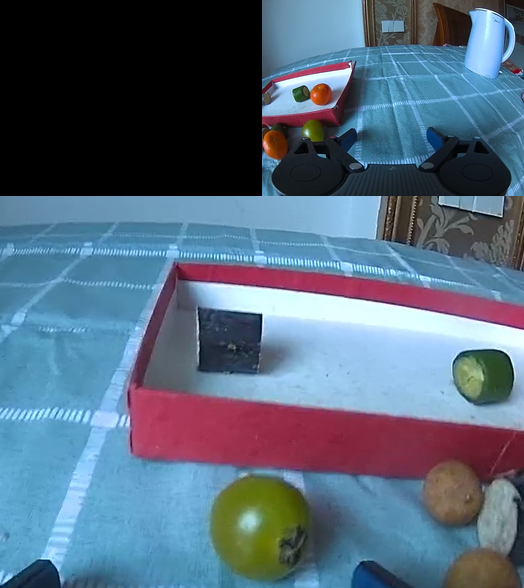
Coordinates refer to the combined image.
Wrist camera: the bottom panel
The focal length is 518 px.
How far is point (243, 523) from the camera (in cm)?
15.7
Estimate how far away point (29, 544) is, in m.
0.178
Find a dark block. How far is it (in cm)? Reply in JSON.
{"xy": [230, 342], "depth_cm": 26.4}
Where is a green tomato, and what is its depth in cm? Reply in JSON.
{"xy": [259, 528], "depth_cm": 15.6}
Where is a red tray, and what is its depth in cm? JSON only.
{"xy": [292, 437], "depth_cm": 20.6}
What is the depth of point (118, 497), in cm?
20.3
